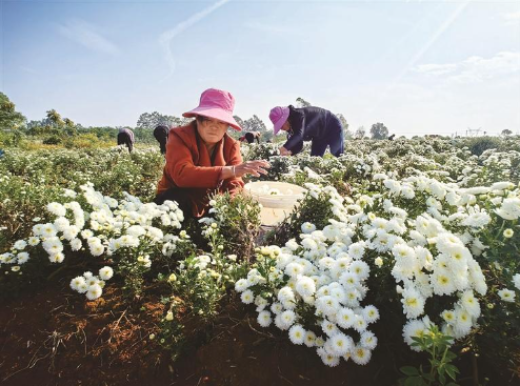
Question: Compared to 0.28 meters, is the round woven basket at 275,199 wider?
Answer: Yes

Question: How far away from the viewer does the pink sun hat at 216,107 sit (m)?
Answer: 2.18 meters

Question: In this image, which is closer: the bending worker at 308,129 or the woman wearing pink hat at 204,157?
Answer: The woman wearing pink hat

